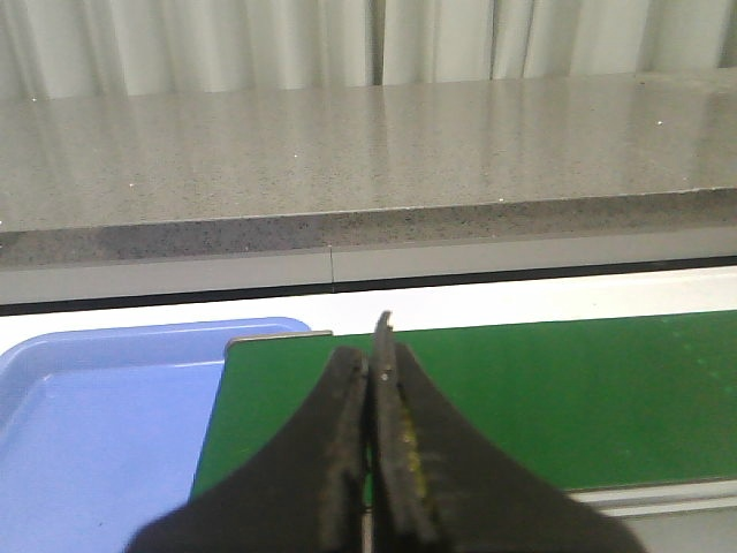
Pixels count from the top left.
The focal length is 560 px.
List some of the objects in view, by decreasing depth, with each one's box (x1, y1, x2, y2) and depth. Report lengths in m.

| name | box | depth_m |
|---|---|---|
| blue plastic tray | [0, 318, 309, 553] | 0.433 |
| green tray | [192, 311, 737, 494] | 0.350 |

